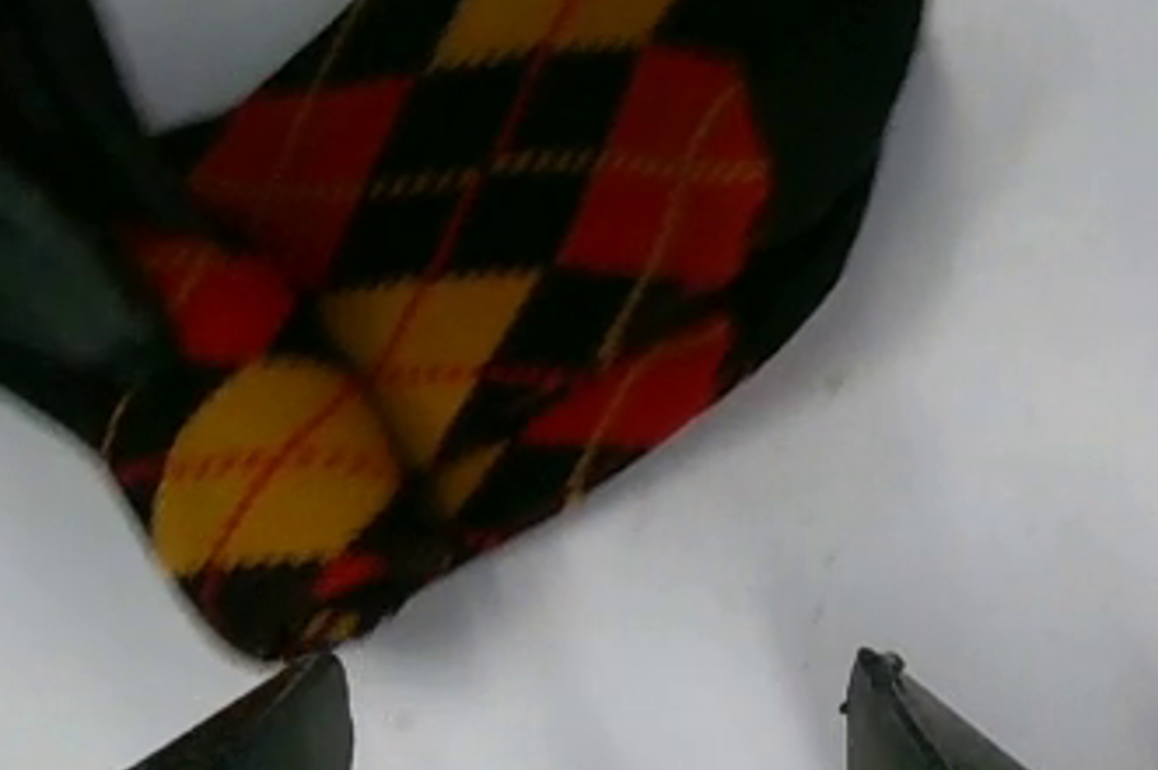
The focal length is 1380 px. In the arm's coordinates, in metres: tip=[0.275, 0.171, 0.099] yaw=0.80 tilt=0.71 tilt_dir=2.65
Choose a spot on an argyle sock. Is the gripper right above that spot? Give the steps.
Argyle sock: pixel (547, 194)
Where the gripper would land: (736, 527)
Error right in the image ≈ -0.028 m
Error up in the image ≈ 0.056 m
Image right, in the arm's axes = (cos(yaw), sin(yaw)) = (cos(0.80), sin(0.80)) = (0.697, 0.717)
Image up, in the arm's axes = (-sin(yaw), cos(yaw)) = (-0.717, 0.697)
Move = error right × image right + error up × image up = -0.028 × (0.697, 0.717) + 0.056 × (-0.717, 0.697) = (-0.060, 0.019) m
Goal = tip + move = (0.275, 0.171) + (-0.060, 0.019) = (0.215, 0.190) m
Length of the move = √((-0.060)² + 0.019²) = 0.063 m
Lined up (within 0.02 m)? 0.063 ≥ 0.02, so no
